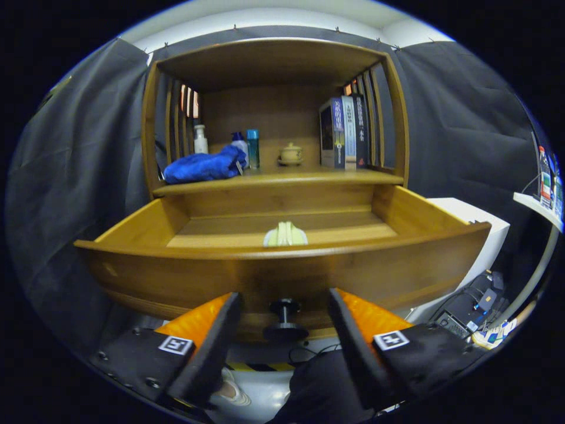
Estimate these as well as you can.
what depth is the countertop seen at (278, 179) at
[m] approximately 0.372 m
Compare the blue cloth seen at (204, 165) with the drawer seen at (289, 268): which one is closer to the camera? the drawer
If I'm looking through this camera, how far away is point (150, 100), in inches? approximately 10.8 in
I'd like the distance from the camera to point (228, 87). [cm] approximately 57.3 cm
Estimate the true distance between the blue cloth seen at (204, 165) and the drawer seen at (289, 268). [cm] approximately 35.5 cm
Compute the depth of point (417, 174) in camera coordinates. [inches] approximately 41.7 in
